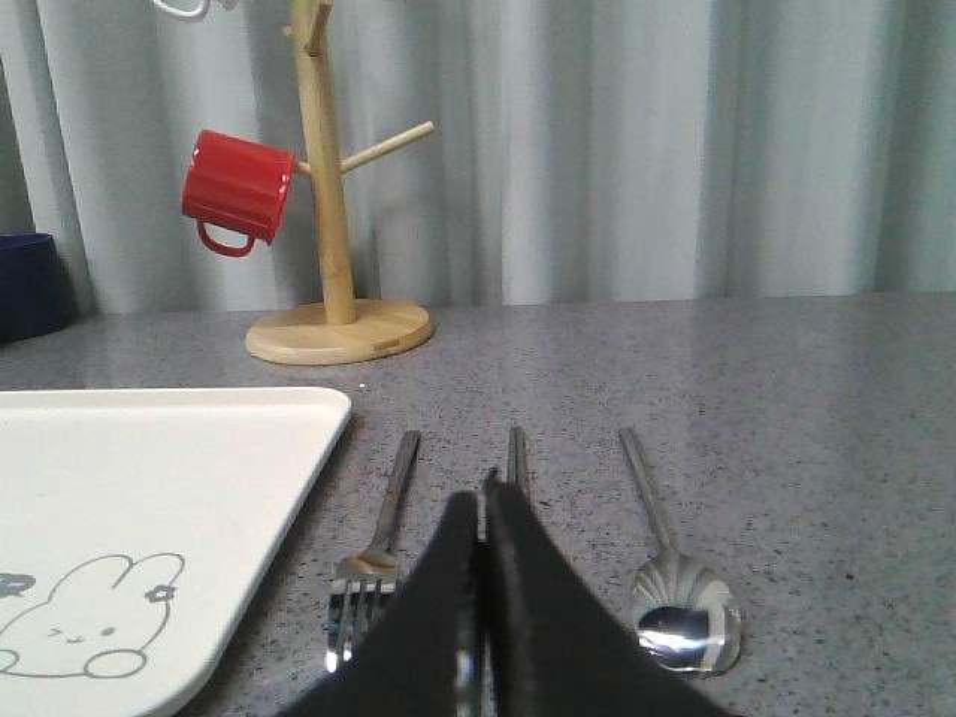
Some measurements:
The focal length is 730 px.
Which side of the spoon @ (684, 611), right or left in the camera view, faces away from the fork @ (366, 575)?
Right.
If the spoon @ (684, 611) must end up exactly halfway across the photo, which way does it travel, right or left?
Left.
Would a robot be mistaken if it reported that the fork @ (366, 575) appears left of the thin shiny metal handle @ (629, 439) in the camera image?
No.
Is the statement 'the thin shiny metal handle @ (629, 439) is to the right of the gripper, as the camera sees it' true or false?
True.
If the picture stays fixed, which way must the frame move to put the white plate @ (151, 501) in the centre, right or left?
Left.
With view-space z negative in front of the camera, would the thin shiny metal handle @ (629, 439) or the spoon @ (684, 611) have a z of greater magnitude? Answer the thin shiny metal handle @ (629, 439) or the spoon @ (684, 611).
The thin shiny metal handle.
